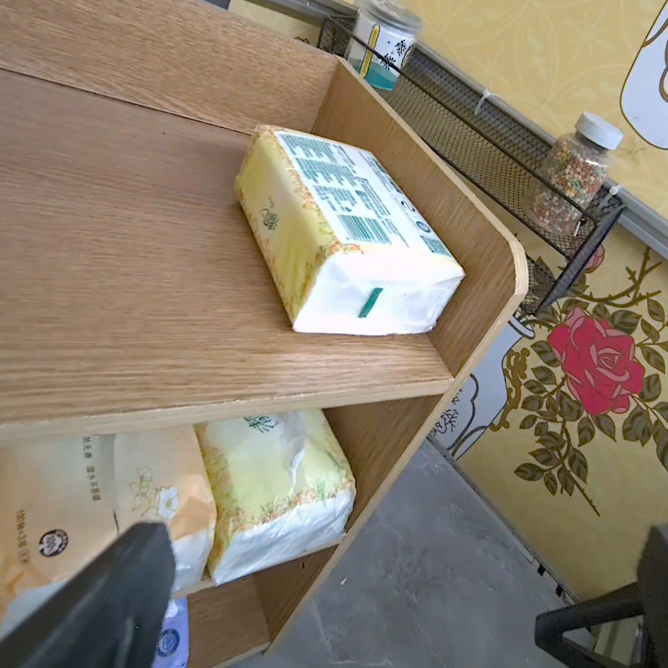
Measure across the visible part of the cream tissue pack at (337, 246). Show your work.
Real size ≈ 14.0 cm
Edge pixels: (253, 135), (404, 333)
Size in pixels = √((404 - 253)² + (333 - 135)²) = 249 px
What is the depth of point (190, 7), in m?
0.342
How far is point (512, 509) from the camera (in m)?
0.745
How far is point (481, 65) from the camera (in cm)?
70.2
